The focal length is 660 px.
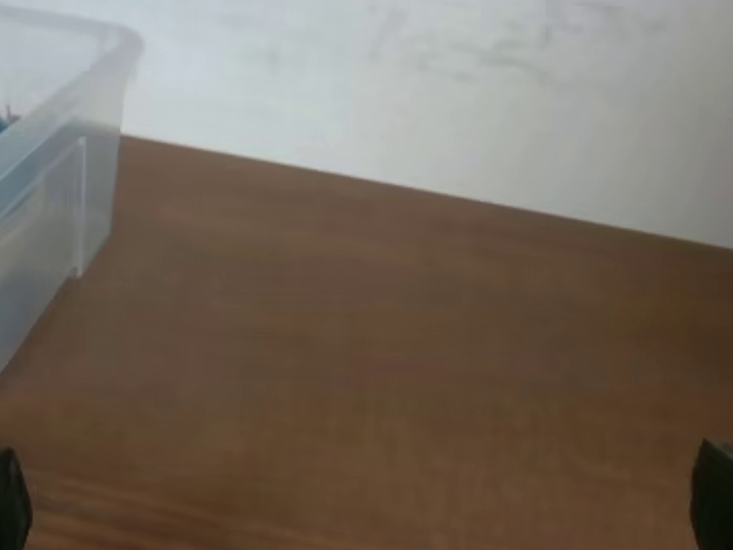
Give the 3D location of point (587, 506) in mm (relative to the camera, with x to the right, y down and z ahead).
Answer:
(109, 114, 334)

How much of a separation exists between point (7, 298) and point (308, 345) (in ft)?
0.54

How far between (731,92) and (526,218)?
20.5 centimetres

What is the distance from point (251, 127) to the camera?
60.7cm

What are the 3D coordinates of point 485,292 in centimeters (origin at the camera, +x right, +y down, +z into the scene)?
(8.7, 1.2, 48.9)

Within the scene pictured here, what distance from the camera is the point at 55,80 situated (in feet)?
1.37

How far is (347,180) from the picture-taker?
2.024 feet

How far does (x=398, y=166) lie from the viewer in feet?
2.04

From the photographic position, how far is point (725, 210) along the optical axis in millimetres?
630

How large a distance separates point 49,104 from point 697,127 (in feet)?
1.75

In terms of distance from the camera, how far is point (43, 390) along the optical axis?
32.7 centimetres

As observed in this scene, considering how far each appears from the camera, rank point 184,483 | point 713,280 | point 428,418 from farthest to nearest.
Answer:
point 713,280 → point 428,418 → point 184,483

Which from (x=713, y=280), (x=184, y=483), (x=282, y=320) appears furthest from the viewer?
(x=713, y=280)

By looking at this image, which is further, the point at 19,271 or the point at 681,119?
the point at 681,119

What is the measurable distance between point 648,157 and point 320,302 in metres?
0.36

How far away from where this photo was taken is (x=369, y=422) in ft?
1.16

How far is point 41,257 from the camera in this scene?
34.1 centimetres

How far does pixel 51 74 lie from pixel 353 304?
0.25 metres

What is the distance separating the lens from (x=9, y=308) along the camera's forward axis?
31.6 centimetres

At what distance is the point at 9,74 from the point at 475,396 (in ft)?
1.17

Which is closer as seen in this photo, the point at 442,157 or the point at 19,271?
the point at 19,271

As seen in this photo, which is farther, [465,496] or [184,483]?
[465,496]

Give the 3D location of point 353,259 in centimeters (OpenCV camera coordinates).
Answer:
(-1.0, -1.2, 49.3)
